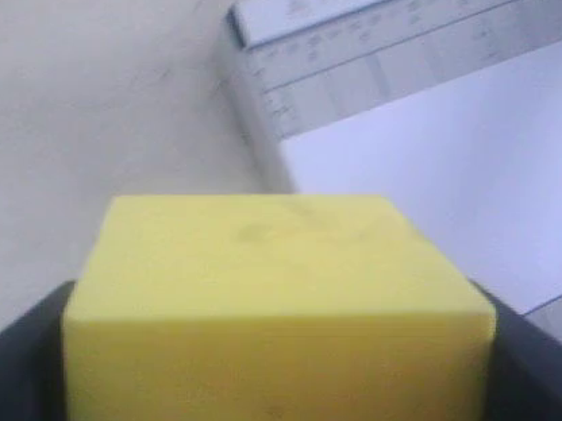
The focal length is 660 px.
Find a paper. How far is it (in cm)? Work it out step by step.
Position in the image: (550, 165)
Endpoints: (475, 73), (555, 295)
Span in the image = sqrt((555 - 475)^2 + (295 - 73)^2) = 236 px
True span ≈ 10.4 cm
Depth = focal length * true span / span in the image = 660 * 10.4 / 236 = 29.1 cm
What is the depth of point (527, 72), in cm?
30.6
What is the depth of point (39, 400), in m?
0.092
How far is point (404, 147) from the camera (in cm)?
28.5
